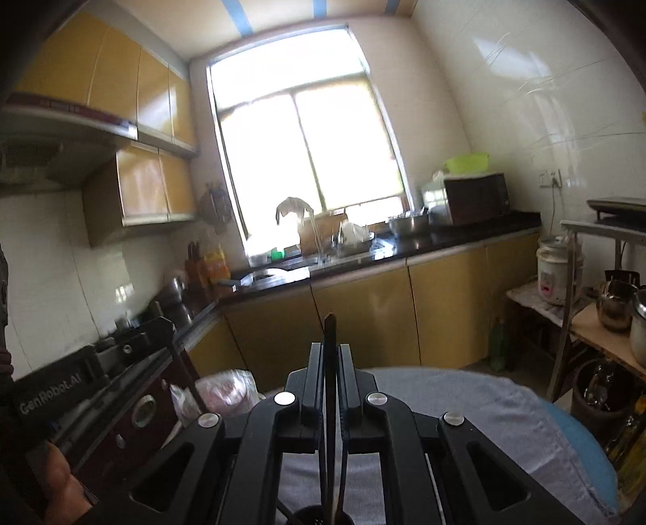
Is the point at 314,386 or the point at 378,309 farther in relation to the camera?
the point at 378,309

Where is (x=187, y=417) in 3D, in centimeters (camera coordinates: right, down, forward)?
(-24.1, 23.0, 33.5)

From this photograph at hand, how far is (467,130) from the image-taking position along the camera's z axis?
130.7 centimetres

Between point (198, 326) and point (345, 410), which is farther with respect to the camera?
point (198, 326)

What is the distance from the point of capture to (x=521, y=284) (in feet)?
3.358

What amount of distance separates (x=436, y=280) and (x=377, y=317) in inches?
12.46

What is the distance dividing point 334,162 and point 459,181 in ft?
2.669

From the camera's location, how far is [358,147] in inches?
57.83

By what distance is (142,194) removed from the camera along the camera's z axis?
2.955 feet

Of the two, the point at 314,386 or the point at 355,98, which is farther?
the point at 355,98

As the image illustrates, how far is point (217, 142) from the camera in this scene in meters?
1.375

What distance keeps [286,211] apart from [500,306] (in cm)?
124.7

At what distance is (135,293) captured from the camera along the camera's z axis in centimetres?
109.9

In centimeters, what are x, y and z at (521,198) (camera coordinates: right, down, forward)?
(111.5, -49.7, 104.4)

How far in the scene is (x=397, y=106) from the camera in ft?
4.365

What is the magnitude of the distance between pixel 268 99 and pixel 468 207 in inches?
58.62

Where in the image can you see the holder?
(311, 515)

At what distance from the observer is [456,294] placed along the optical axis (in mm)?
1052
